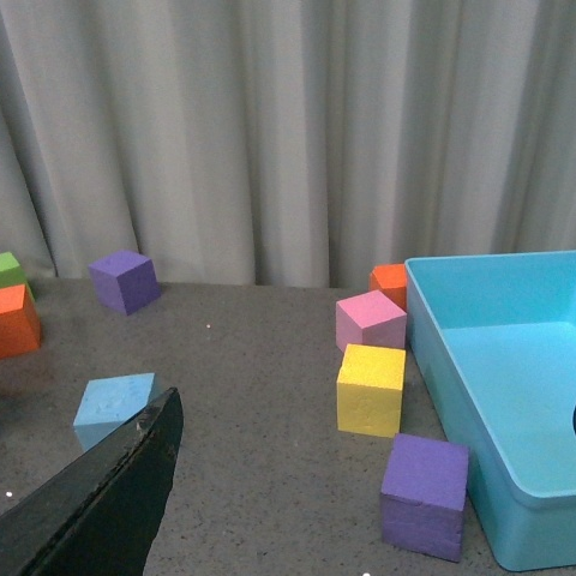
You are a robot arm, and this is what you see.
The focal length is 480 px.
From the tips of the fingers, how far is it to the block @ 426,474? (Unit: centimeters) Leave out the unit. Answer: 27.4
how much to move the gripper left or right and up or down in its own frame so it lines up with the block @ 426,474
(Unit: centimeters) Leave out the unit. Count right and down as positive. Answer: [6.2, 21.5]
